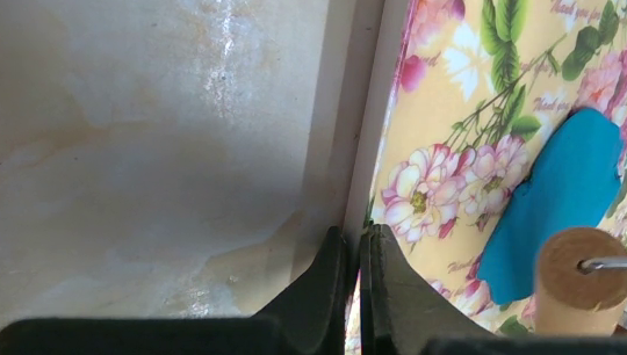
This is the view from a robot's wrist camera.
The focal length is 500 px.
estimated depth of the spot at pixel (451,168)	166 mm.
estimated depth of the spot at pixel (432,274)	188 mm.
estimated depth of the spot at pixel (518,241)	210 mm.
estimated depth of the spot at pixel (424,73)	139 mm.
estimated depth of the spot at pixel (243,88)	113 mm.
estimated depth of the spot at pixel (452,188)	171 mm.
